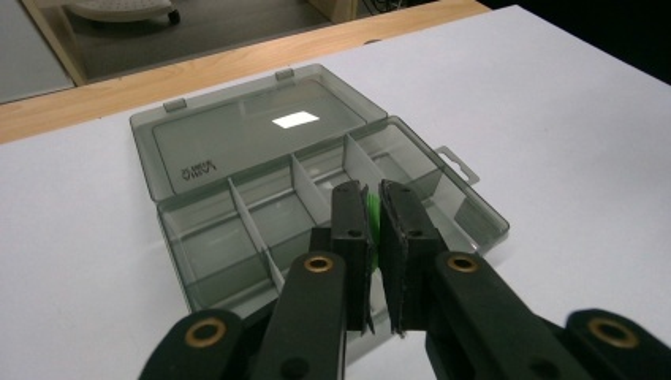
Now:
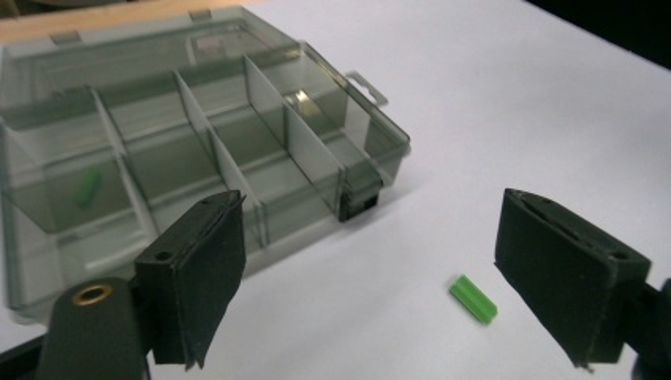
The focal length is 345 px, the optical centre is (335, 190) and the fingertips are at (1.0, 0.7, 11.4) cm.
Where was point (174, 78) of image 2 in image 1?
[290, 159]
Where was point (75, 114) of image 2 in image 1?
[209, 195]
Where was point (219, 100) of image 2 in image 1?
[319, 168]
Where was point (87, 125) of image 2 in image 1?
[217, 202]
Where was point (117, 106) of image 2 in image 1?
[241, 184]
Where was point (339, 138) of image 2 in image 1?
[428, 206]
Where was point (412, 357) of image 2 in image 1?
out of view
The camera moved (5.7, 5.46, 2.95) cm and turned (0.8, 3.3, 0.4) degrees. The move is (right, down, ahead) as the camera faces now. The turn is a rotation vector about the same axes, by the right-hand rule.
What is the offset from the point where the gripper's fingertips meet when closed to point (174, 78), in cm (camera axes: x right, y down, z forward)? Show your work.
Match in image 1: (290, 159)
Lens distortion: small
Corrected for the turn = (290, 159) rotated by (-0.8, -3.3, -0.4) degrees = (269, 164)
Parallax in x = 269 − 174 = 95 px
Pixels from centre = 269 − 335 = -66 px
Depth = (focal length × move right − pixels from centre × move ahead) / parallax = (345 × 5.7 − (-66) × 2.95) / 95 = (1966.5 − (-194.7)) / 95 = 2161.2 / 95 = 22.7 cm
Right of the camera = (x − centre x) × depth / focal length = (174 − 335) × 22.7 / 345 = -10.6 cm
Down from the camera = (y − centre y) × depth / focal length = (78 − 190) × 22.7 / 345 = -7.4 cm
From the fingertips = (right, down, depth) − fingertips = (-10.6, -7.4, 22.7) − (1.0, 0.7, 11.4) = (-11.6, -8.1, 11.3) cm
Is that point where the fingertips would close? no
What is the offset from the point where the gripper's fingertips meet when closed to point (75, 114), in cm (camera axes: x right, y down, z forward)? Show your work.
Match in image 1: (209, 195)
Lens distortion: small
Corrected for the turn = (209, 195) rotated by (-0.8, -3.3, -0.4) degrees = (186, 201)
Parallax in x = 186 − 75 = 111 px
Pixels from centre = 186 − 335 = -149 px
Depth = (focal length × move right − pixels from centre × move ahead) / parallax = (345 × 5.7 − (-149) × 2.95) / 111 = (1966.5 − (-439.55)) / 111 = 2406.05 / 111 = 21.7 cm
Right of the camera ≈ -16.6 cm
Down from the camera ≈ -4.8 cm
From the fingertips = (right, down, depth) − fingertips = (-16.6, -4.8, 21.7) − (1.0, 0.7, 11.4) = (-17.6, -5.5, 10.3) cm
Is that point where the fingertips would close? no
